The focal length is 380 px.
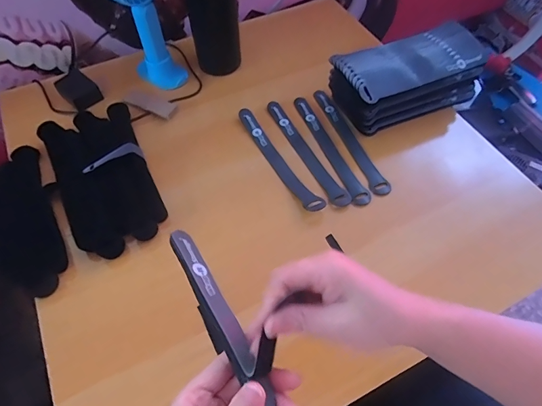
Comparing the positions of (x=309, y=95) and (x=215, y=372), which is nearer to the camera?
(x=215, y=372)

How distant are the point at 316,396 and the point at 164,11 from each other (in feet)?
2.16

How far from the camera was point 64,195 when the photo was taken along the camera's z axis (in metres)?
0.46

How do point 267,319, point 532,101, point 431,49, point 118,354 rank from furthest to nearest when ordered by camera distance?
point 532,101 → point 431,49 → point 118,354 → point 267,319

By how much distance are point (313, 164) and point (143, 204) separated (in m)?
0.23

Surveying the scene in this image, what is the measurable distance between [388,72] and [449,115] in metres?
0.17

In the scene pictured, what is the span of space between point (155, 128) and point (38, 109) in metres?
0.20

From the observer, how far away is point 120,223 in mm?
449

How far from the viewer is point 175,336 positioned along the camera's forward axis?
1.321 ft

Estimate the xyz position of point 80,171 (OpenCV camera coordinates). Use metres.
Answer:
(-0.237, -0.039, 0.473)

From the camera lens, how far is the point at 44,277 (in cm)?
41.7

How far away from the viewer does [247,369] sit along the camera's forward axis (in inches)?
9.87

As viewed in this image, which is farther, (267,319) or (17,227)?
(17,227)

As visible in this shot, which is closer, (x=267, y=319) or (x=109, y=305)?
(x=267, y=319)

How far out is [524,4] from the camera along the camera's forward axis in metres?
1.13

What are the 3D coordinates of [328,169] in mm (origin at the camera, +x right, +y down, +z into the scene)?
(77, -45, 507)

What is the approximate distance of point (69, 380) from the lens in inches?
14.43

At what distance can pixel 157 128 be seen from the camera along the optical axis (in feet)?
1.80

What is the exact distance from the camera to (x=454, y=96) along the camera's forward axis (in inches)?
22.52

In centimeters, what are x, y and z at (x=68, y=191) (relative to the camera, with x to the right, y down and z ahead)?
(-24.7, -1.5, 46.4)

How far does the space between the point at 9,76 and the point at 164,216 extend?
42.6 cm

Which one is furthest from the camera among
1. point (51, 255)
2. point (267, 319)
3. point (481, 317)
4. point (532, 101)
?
point (532, 101)

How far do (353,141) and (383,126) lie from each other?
0.05 meters
